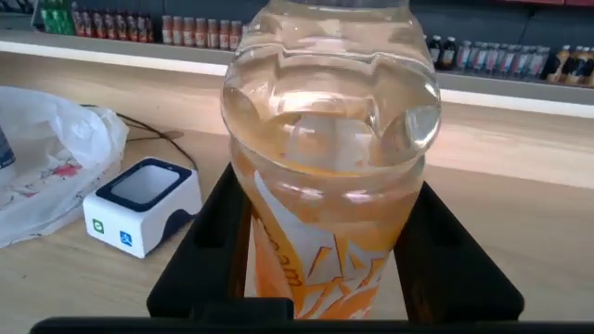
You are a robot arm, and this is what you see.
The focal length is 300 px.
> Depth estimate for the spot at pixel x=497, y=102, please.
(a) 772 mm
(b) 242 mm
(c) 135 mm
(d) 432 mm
d
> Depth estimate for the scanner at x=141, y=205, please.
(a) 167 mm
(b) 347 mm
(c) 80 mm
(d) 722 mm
b
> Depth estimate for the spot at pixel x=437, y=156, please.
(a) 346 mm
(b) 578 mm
b
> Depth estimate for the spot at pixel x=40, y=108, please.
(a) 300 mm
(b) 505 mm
b
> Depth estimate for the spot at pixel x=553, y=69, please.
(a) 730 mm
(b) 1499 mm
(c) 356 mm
b
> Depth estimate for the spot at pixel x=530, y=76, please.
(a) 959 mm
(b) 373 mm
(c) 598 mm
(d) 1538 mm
d
